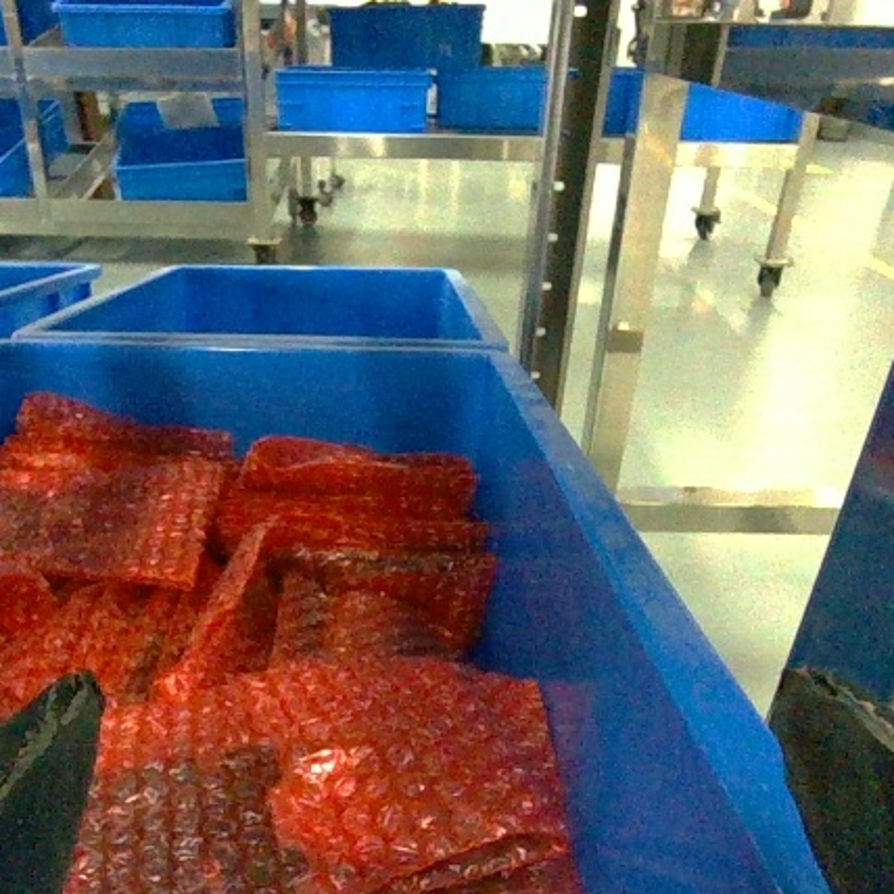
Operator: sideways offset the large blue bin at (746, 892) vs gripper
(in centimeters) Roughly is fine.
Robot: Something like 6cm right.
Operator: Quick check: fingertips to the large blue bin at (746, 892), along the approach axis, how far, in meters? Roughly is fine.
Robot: Looks like 0.02m.
